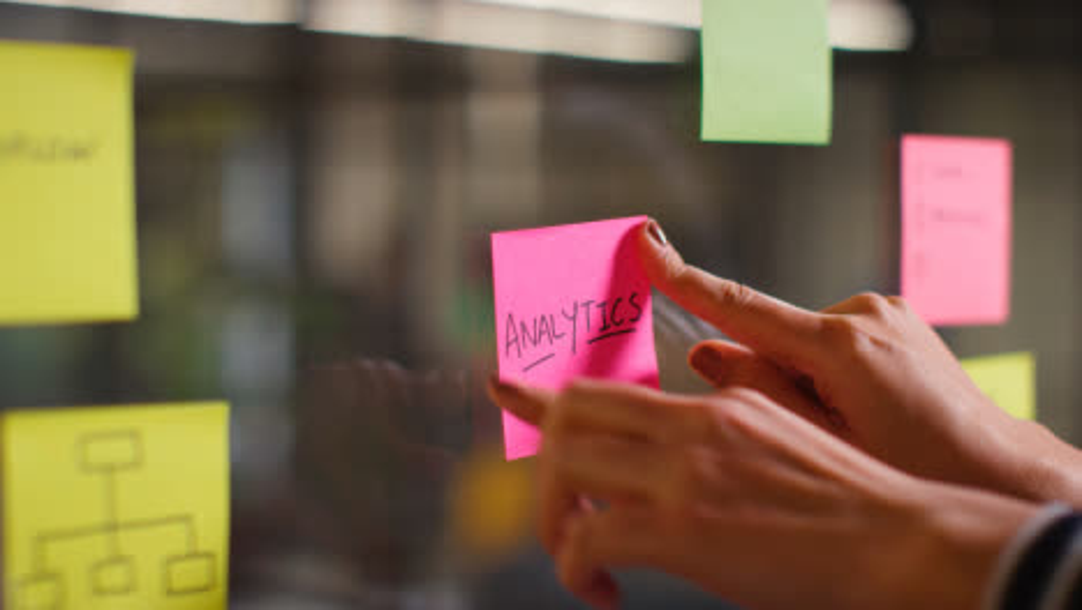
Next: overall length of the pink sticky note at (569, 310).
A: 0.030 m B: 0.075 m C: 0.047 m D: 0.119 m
B
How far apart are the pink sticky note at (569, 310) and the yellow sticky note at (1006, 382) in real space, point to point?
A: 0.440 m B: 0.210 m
B
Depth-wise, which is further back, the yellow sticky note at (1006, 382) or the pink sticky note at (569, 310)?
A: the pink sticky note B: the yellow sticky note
B
